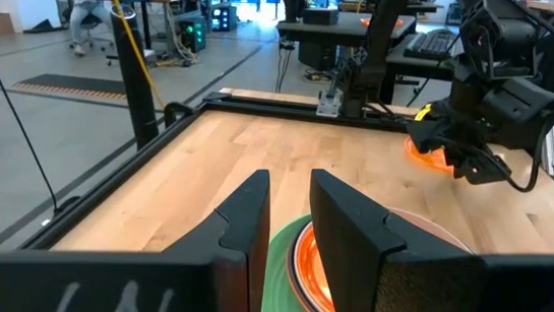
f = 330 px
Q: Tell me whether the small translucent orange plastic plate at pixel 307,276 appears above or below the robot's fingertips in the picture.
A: In the picture, the small translucent orange plastic plate at pixel 307,276 is below the robot's fingertips.
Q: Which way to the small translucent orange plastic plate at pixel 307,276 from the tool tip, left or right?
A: Right, no doubt.
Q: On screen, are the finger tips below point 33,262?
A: No.
